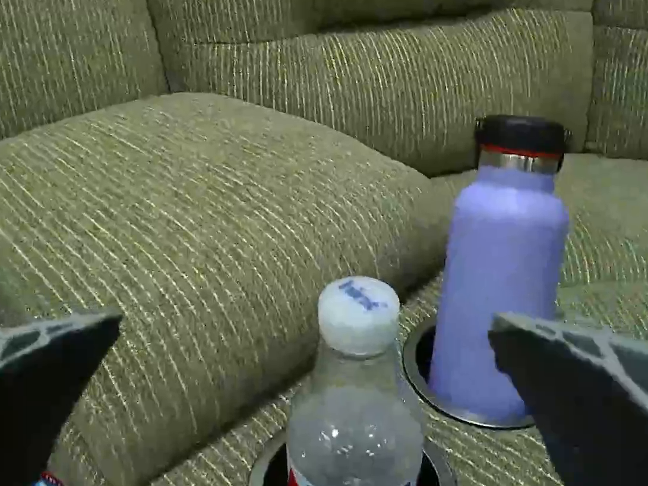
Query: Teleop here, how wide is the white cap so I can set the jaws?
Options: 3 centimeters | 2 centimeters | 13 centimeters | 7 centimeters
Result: 3 centimeters
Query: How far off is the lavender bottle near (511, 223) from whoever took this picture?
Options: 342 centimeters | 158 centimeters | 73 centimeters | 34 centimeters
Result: 34 centimeters
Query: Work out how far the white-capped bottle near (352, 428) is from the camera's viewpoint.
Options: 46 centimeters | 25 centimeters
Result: 25 centimeters
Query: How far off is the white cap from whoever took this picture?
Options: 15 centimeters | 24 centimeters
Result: 24 centimeters
